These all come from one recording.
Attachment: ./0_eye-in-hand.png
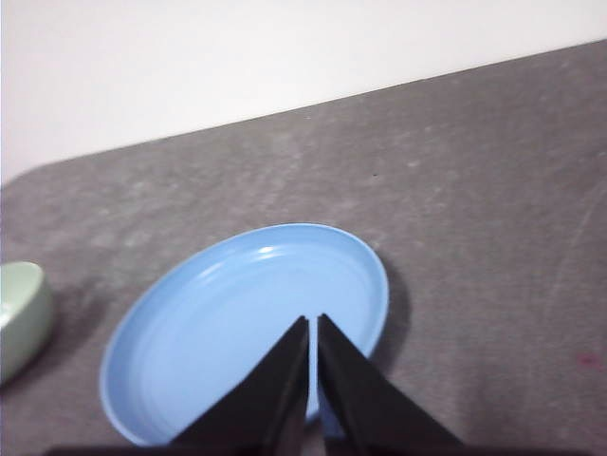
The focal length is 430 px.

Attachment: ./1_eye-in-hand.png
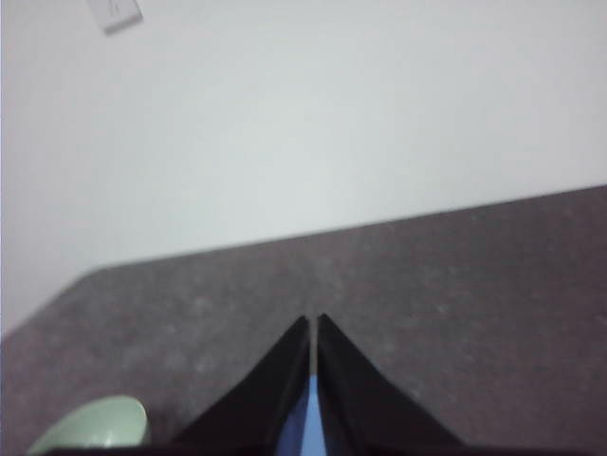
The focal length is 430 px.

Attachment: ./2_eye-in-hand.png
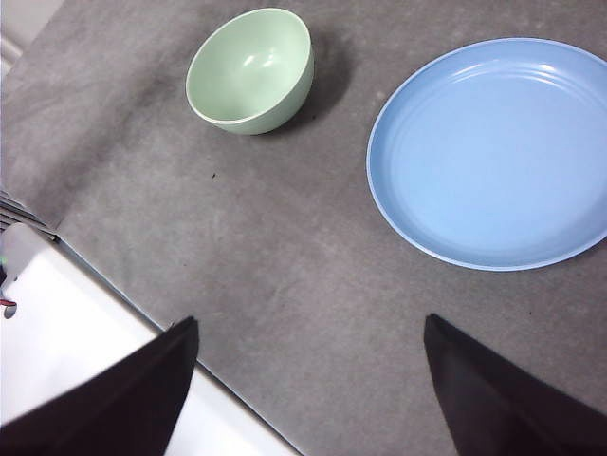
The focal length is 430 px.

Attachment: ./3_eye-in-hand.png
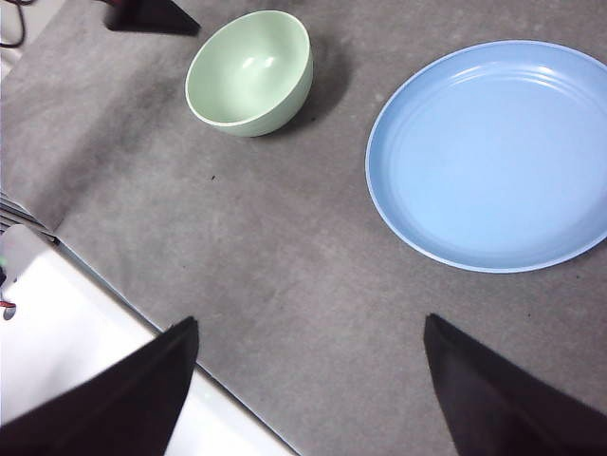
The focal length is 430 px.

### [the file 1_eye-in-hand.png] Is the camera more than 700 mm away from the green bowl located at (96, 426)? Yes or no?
no

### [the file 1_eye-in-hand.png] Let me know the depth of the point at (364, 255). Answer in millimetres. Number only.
722

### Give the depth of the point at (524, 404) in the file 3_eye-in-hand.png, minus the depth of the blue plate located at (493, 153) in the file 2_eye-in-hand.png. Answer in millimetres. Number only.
-275

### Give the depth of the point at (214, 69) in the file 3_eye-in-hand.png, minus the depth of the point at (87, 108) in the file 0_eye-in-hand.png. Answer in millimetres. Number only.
-351

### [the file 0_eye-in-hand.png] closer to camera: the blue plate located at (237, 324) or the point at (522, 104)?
blue plate located at (237, 324)

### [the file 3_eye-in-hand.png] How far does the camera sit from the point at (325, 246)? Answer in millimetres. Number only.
378

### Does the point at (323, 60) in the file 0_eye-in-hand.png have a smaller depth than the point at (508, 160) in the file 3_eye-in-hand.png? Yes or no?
no

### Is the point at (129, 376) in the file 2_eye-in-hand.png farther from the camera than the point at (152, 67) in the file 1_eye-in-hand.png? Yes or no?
no

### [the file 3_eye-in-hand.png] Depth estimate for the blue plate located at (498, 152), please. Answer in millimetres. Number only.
352

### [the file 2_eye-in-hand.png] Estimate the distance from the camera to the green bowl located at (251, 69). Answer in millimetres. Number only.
474

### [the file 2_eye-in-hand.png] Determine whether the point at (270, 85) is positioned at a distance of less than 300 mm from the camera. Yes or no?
no

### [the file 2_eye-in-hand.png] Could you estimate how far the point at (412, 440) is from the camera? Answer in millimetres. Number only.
300

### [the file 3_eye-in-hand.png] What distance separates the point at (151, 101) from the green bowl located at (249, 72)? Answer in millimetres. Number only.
146

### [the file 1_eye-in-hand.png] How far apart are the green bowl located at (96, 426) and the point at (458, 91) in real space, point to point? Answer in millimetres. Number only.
676

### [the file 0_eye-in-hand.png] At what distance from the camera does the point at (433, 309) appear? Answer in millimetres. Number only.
280

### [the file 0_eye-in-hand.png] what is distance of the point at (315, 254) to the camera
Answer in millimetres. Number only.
357

